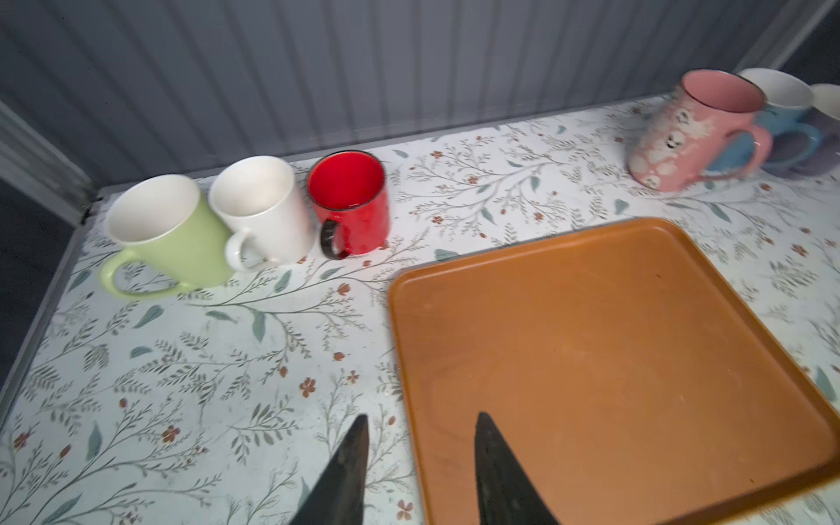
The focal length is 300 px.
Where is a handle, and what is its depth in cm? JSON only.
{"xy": [330, 226], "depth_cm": 29.8}
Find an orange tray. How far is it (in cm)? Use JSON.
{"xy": [660, 416], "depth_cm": 27.4}
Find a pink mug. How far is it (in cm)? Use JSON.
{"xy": [722, 93], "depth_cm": 37.0}
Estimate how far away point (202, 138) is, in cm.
45.4
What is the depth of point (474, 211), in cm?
40.9
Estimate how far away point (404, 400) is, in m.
0.287
